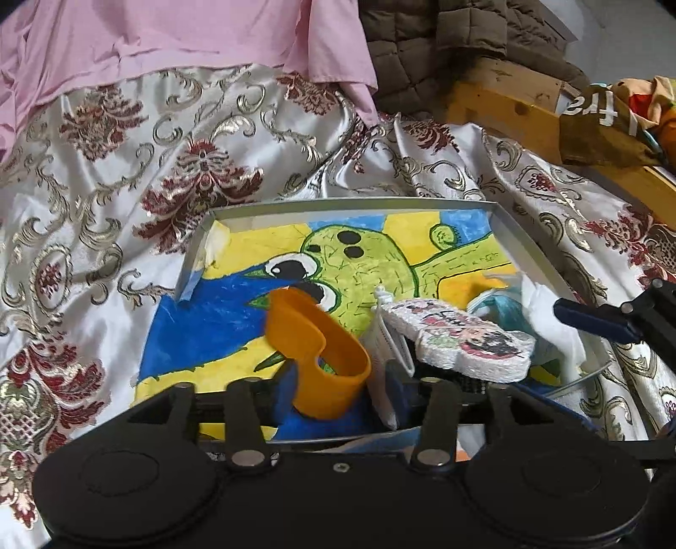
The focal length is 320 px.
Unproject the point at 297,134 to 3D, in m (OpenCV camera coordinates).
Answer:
(-0.067, -0.234, 0.426)

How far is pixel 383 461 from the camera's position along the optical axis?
0.201 feet

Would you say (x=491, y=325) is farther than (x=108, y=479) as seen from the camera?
Yes

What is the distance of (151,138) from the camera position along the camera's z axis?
350 mm

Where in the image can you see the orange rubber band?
[317,351]

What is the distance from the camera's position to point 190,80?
40.1cm

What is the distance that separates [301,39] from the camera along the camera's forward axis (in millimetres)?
547

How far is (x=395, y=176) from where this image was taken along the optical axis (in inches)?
19.50

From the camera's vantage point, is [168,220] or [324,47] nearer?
[168,220]

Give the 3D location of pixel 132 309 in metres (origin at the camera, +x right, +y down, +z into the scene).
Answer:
(-0.195, 0.017, 0.248)

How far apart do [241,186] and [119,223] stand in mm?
156

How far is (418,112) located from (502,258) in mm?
425

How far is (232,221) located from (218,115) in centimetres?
17.7

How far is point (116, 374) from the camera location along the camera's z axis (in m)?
0.193

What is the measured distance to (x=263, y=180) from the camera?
0.381 m

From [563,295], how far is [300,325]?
252mm

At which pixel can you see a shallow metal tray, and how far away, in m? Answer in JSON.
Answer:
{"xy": [198, 243], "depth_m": 0.295}

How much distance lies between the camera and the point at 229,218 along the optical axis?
0.334 meters

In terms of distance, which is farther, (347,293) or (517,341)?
(347,293)
